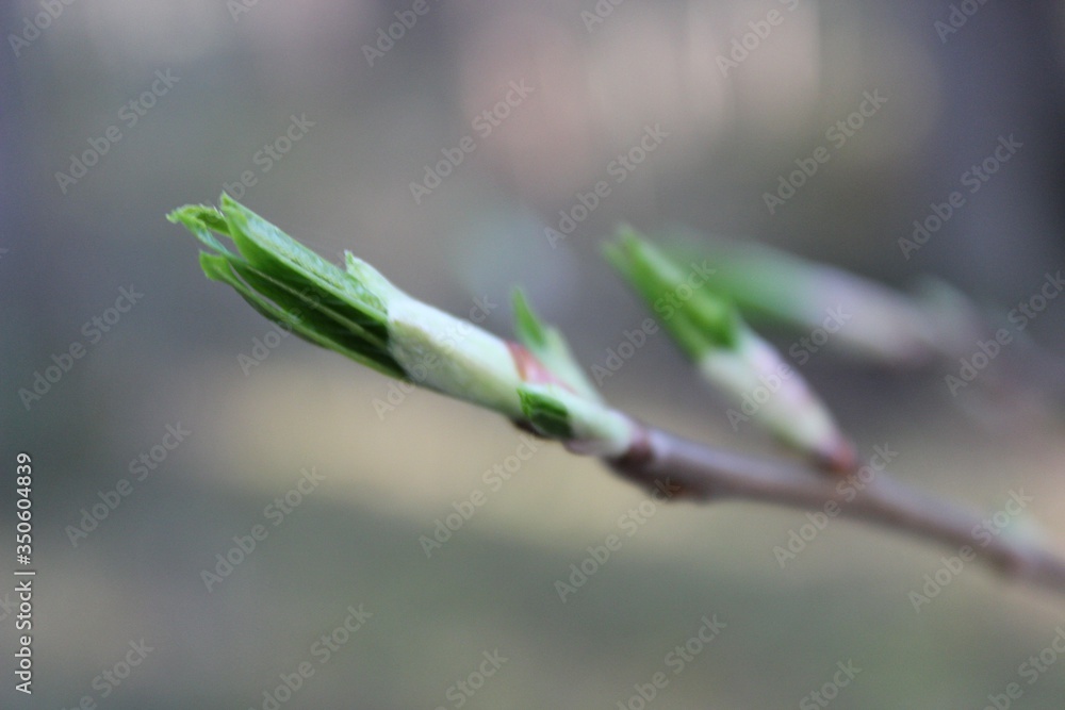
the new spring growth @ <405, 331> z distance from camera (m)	0.063
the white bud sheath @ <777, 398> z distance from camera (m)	0.078
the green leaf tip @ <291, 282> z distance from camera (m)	0.061
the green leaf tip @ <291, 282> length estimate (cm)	1.3
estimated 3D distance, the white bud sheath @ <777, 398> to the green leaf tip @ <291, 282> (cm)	3.1
